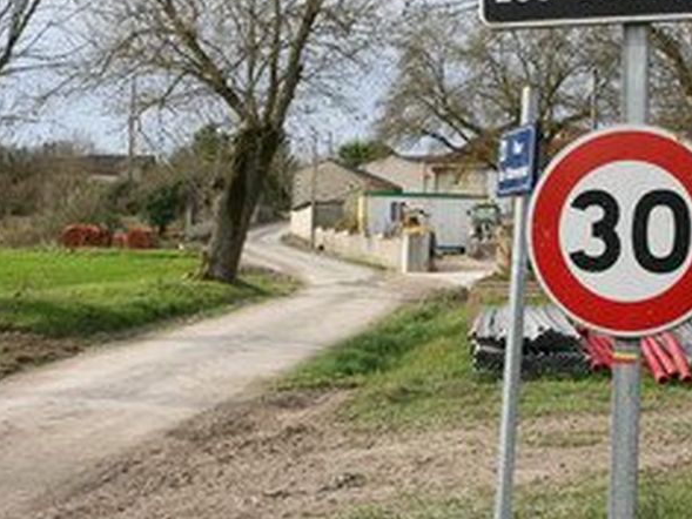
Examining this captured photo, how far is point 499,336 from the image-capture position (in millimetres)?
15267

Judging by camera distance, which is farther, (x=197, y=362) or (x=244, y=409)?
(x=197, y=362)

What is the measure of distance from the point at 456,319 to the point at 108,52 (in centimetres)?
1179

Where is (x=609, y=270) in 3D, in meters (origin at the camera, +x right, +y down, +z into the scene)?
(0.80, 0.03, 4.08)

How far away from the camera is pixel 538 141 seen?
211 inches

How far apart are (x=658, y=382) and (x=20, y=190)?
2558 inches

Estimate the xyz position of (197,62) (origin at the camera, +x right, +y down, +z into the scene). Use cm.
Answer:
(-358, -477, 3248)

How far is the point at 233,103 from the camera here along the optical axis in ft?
110

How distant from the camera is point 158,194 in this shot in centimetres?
7533

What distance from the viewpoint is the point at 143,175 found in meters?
74.9

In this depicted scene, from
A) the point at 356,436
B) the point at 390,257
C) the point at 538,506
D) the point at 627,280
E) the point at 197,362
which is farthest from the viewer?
the point at 390,257

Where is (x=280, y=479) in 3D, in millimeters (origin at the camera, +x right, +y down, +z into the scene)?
(-450, 1510, 9261)

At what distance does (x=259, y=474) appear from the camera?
9.56 metres

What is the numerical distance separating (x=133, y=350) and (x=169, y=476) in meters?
9.69

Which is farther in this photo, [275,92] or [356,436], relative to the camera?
[275,92]

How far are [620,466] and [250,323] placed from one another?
20.5 meters

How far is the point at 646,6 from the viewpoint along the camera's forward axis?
13.9 feet

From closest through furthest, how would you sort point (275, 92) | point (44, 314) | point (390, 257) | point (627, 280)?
point (627, 280) → point (44, 314) → point (275, 92) → point (390, 257)

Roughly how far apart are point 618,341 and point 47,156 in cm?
7539

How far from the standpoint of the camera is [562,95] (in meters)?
46.6

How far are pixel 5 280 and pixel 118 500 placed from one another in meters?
26.1

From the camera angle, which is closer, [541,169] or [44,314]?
[541,169]

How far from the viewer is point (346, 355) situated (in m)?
19.0
